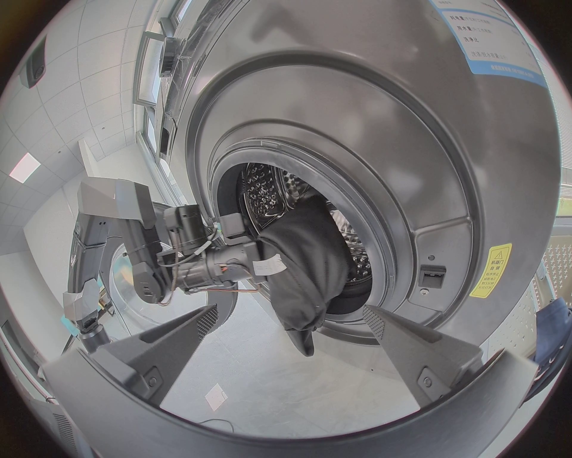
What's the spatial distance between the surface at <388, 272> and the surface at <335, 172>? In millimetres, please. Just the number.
101
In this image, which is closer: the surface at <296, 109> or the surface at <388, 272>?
surface at <296, 109>
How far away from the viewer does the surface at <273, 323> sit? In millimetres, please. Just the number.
638
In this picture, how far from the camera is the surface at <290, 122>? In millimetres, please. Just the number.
105
